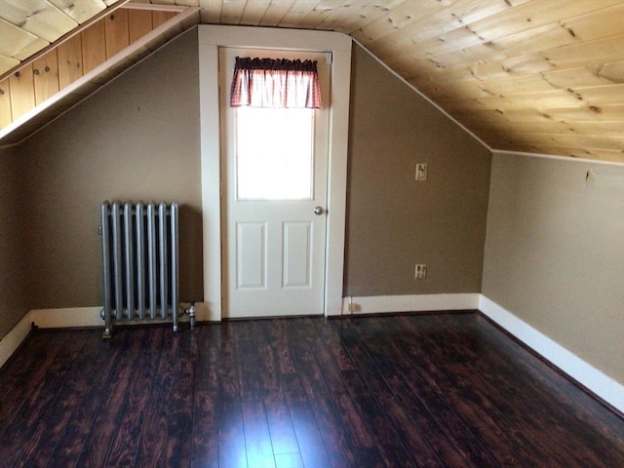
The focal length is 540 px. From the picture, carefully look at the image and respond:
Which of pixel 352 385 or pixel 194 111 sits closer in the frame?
pixel 352 385

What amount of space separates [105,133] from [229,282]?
133cm

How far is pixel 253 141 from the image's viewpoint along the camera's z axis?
12.4 ft

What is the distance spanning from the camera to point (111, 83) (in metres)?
3.53

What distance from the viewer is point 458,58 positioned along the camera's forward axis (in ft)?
9.41

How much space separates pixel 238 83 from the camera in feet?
11.9

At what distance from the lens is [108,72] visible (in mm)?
3250

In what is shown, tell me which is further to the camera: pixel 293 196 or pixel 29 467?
pixel 293 196

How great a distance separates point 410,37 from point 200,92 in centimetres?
145

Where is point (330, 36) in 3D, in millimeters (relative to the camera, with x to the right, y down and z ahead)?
(124, -1353, 3701)

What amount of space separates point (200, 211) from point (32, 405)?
5.25 feet

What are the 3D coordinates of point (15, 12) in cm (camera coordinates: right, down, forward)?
(-87, -65, 158)

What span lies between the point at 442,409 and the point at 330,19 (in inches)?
93.0

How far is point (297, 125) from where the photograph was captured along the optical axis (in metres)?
3.82

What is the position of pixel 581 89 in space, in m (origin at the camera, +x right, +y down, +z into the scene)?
(1.17, -0.63, 2.33)

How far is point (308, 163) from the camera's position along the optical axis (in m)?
3.90

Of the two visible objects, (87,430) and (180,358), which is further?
(180,358)

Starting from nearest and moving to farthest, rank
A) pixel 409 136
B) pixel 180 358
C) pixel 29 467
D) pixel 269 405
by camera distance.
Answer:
pixel 29 467, pixel 269 405, pixel 180 358, pixel 409 136

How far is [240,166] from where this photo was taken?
3.81 metres

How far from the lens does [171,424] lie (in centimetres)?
264

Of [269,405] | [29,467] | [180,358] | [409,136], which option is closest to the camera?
[29,467]

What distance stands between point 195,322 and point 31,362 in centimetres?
107

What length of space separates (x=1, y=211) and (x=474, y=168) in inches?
128
